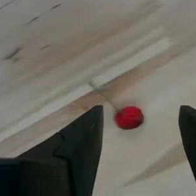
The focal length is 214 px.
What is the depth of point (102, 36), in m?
0.15
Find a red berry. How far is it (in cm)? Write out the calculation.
Position in the image: (129, 118)
Opposite edges: (114, 117), (143, 117)
Apparent size = 143 - 114 = 29 px
Physical size ~ 2.4 cm
Distance = focal length * physical size / apparent size = 214 * 2.4 / 29 = 17.7 cm
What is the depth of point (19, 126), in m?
0.16
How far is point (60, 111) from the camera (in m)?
0.16
